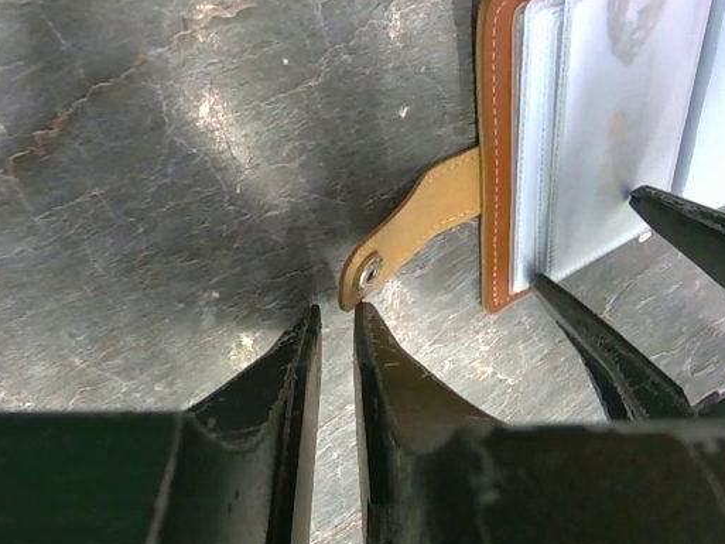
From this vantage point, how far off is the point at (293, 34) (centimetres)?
The camera is 11.1 centimetres from the point at (293, 34).
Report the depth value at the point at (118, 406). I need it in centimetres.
The depth is 13.4 centimetres.
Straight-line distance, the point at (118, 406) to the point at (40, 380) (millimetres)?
~20 millimetres
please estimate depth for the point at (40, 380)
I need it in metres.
It's about 0.120 metres away.
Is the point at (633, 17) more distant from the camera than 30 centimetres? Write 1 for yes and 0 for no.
0
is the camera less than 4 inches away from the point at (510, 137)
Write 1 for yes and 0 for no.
0
